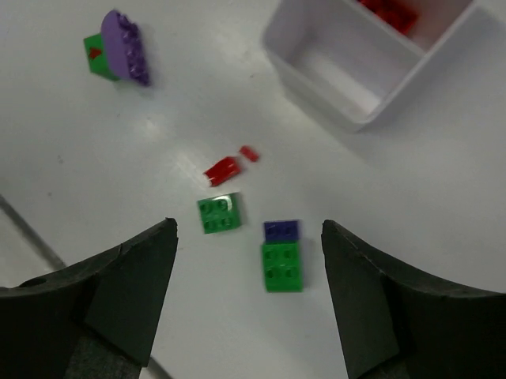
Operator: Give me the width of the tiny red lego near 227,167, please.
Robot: 18mm
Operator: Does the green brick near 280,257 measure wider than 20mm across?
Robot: Yes
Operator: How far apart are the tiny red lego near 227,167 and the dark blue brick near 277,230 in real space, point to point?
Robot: 72mm
